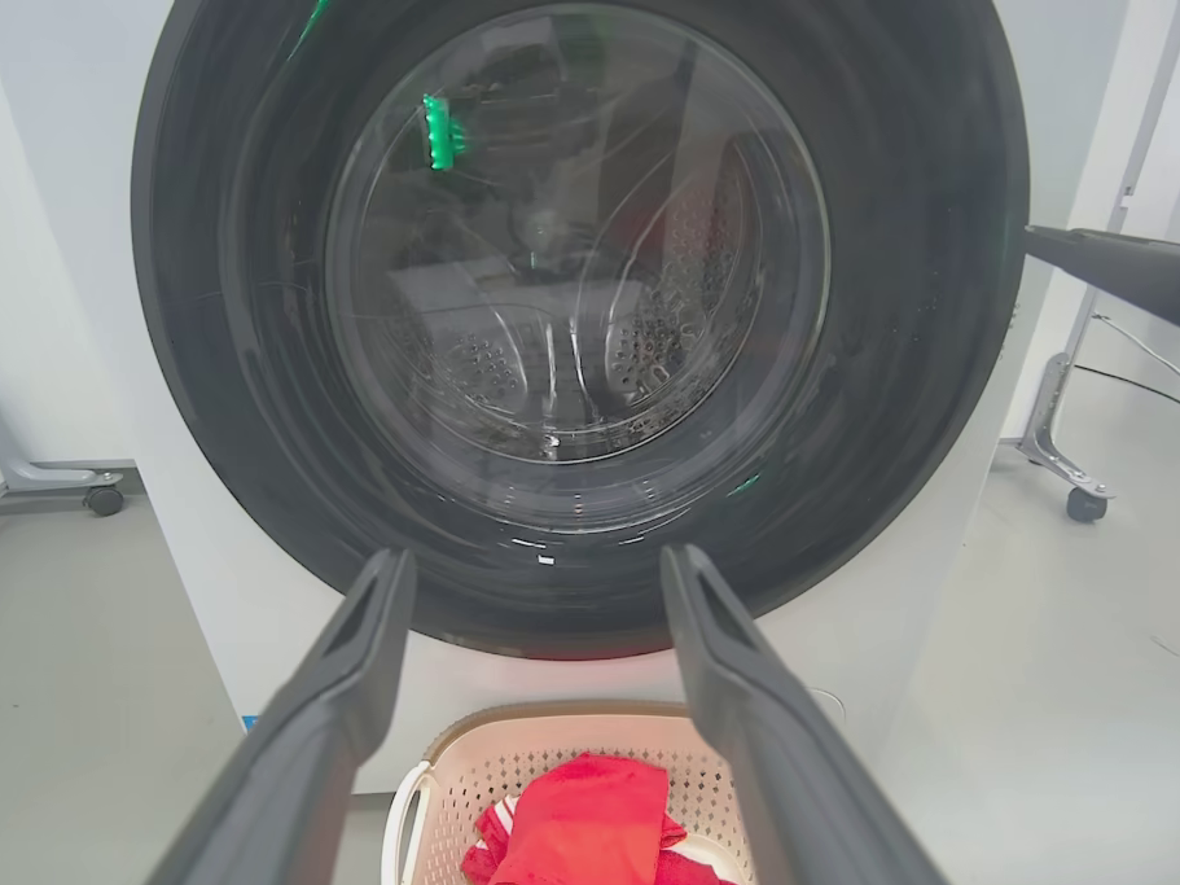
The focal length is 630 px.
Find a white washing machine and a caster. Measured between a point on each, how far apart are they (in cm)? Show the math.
White washing machine: pixel (570, 274), depth: about 40.9 cm
Caster: pixel (1088, 507), depth: about 96.9 cm
Difference across the image: about 87.1 cm
Depth difference = 96.9 - 40.9 = 56.0 cm
Straight-line distance = sqrt(difference across the image^2 + depth difference^2) = sqrt(87.1^2 + 56.0^2) = 103.5 cm
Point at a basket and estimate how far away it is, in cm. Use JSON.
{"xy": [507, 743], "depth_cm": 51.2}
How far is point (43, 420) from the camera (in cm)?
101.1
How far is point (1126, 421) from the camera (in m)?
1.295
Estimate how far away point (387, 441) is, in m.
0.426
